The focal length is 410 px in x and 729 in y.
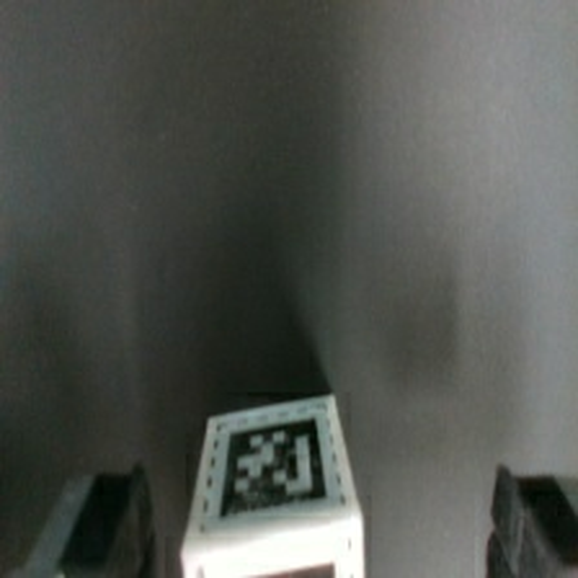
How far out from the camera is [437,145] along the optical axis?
0.095m

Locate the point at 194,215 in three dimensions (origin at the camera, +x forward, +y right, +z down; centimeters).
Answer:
(9.3, -2.2, -0.9)

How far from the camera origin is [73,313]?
9.4 cm

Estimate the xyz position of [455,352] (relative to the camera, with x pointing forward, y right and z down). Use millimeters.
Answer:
(102, 40, 10)

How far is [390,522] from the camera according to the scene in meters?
0.107

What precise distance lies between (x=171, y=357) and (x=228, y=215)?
2.4 centimetres

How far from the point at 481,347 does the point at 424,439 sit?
1.9cm

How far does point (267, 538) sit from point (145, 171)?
0.172 ft

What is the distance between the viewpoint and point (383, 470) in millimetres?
105

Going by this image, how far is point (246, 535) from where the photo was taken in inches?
2.80

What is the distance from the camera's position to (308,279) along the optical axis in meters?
0.097

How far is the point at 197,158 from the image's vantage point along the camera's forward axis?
0.301 feet

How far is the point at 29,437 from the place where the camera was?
0.097 metres

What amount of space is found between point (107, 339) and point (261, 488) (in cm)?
4.3

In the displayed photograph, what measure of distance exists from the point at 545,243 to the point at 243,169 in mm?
74

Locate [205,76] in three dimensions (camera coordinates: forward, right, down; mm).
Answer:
(89, -19, -26)

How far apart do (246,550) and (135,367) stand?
0.137 feet

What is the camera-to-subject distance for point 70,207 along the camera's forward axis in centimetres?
9.1
